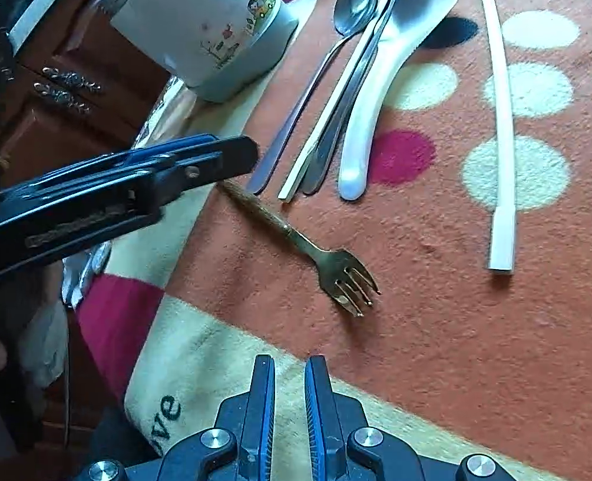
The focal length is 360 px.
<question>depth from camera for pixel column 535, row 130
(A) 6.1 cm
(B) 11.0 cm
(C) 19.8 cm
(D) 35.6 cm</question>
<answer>(B) 11.0 cm</answer>
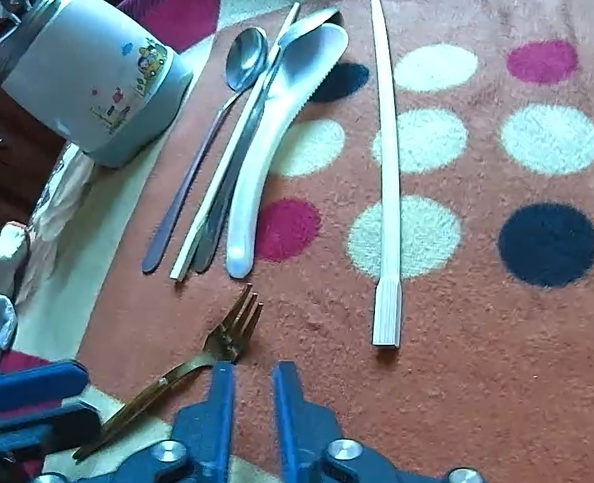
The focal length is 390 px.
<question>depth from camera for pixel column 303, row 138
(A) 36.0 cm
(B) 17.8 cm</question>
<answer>(B) 17.8 cm</answer>
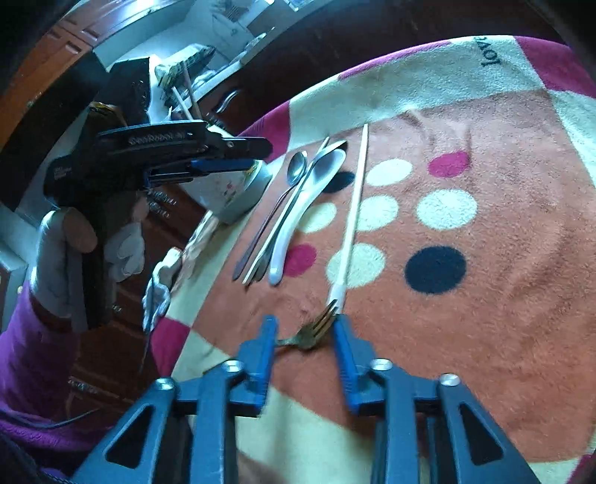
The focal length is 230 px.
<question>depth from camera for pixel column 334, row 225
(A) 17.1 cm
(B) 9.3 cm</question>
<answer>(A) 17.1 cm</answer>
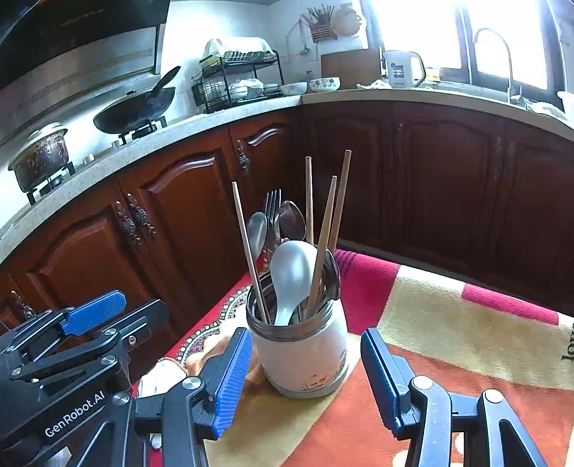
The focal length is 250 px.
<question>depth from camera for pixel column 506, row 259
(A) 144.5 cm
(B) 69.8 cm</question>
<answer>(B) 69.8 cm</answer>
